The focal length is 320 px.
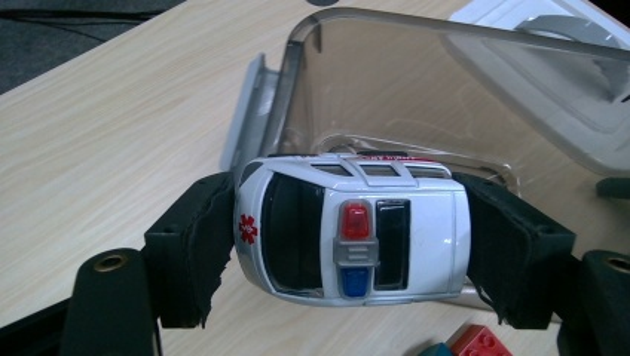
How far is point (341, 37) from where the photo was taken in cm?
21.6

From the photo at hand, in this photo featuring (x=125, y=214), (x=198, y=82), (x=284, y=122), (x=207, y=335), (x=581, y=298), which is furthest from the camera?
(x=198, y=82)

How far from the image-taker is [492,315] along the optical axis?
10.26 inches

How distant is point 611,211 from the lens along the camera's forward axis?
0.297m

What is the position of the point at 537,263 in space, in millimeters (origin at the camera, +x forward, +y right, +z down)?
(69, 48, 18)

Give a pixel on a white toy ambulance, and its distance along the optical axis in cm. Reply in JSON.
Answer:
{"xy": [355, 227], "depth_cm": 7.6}

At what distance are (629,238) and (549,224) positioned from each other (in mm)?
320

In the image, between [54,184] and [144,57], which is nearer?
[54,184]

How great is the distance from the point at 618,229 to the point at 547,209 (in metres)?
0.064

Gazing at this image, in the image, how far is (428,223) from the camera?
7.9 centimetres

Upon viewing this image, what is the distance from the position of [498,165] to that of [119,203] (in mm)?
353

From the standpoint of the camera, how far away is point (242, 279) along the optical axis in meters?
0.265

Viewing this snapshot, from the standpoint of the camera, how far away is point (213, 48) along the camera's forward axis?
34.9 cm

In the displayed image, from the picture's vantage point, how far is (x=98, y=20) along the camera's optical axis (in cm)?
116.8

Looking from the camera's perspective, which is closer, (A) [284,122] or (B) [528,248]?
(B) [528,248]

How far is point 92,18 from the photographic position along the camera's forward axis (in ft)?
3.840

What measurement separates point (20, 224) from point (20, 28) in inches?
50.97

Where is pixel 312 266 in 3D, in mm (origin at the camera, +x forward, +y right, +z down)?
(82, -1, 22)
